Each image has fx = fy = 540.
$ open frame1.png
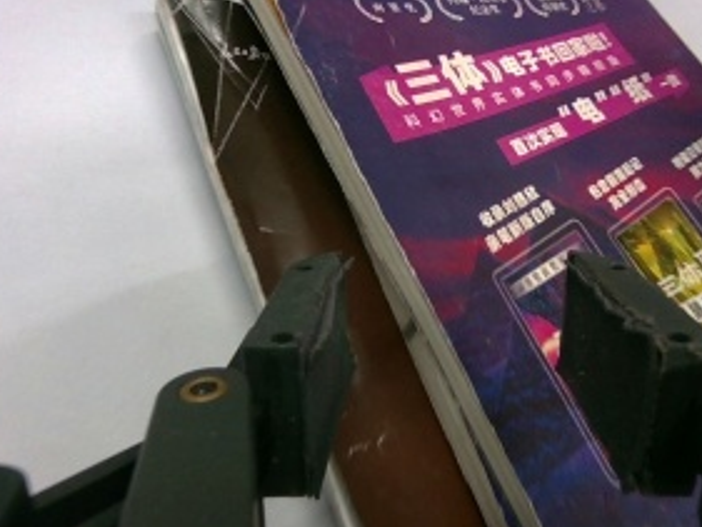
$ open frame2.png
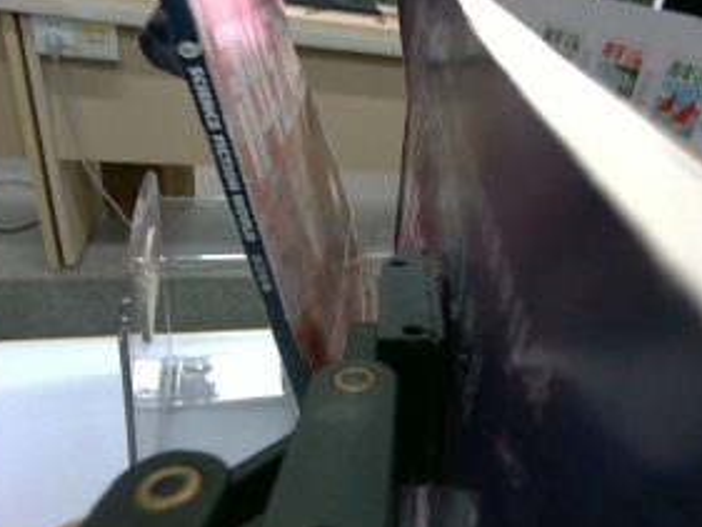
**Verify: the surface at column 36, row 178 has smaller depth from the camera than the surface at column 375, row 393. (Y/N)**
N

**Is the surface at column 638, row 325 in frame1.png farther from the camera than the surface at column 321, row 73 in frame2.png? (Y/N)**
N

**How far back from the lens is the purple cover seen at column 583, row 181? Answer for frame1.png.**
164 millimeters

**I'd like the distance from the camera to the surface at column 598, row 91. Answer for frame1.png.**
189 millimeters

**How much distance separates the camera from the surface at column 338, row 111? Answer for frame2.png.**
1518 millimeters

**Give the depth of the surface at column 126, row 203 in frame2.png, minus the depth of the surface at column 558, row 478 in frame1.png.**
1753 millimeters

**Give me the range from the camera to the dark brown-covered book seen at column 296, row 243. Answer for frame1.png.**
145 millimeters

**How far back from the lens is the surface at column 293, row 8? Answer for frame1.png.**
160 millimeters

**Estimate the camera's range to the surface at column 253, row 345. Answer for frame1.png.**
73 millimeters

